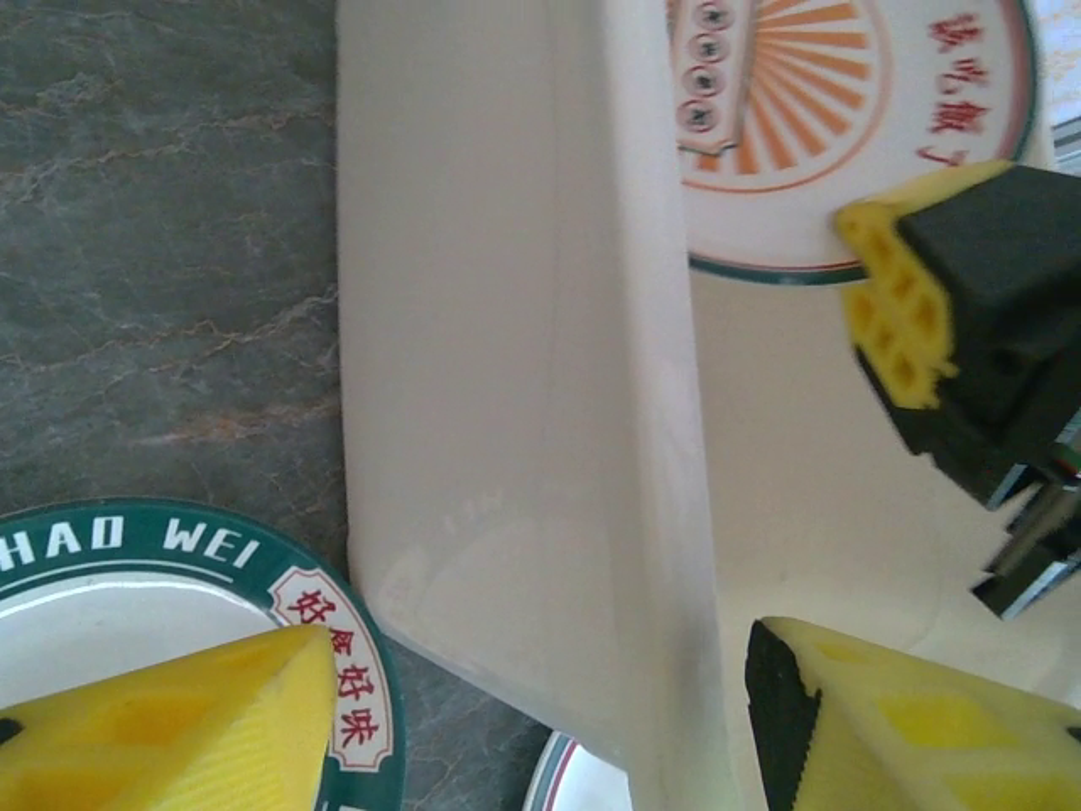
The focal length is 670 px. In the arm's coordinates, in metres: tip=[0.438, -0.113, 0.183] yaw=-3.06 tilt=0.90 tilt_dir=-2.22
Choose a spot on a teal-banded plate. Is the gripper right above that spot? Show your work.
Teal-banded plate: pixel (114, 583)
Going straight down, the gripper lands at: (233, 581)
Error right in the picture ≈ -0.033 m
Error up in the picture ≈ 0.001 m
Picture right, in the arm's axes = (cos(yaw), sin(yaw)) = (cos(-3.06), sin(-3.06)) = (-0.997, -0.082)
Picture up, in the arm's axes = (-sin(yaw), cos(yaw)) = (0.082, -0.997)
Move = error right · picture right + error up · picture up = -0.033 · (-0.997, -0.082) + 0.001 · (0.082, -0.997) = (0.033, 0.002) m
Goal = tip + move = (0.438, -0.113) + (0.033, 0.002) = (0.471, -0.111) m
Distance to move = √(0.033² + 0.002²) = 0.033 m
Lined up (within 0.02 m)? 0.033 ≥ 0.02, so no
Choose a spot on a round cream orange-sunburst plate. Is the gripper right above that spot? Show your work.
Round cream orange-sunburst plate: pixel (816, 102)
Going straight down, the gripper lands at: (233, 581)
Error right in the picture ≈ 0.124 m
Error up in the picture ≈ 0.144 m
Picture right, in the arm's axes = (cos(yaw), sin(yaw)) = (cos(-3.06), sin(-3.06)) = (-0.997, -0.082)
Picture up, in the arm's axes = (-sin(yaw), cos(yaw)) = (0.082, -0.997)
Move = error right · picture right + error up · picture up = 0.124 · (-0.997, -0.082) + 0.144 · (0.082, -0.997) = (-0.112, -0.154) m
Goal = tip + move = (0.438, -0.113) + (-0.112, -0.154) = (0.326, -0.267) m
Distance to move = √((-0.112)² + (-0.154)²) = 0.190 m
Lined up (within 0.02 m)? 0.190 ≥ 0.02, so no
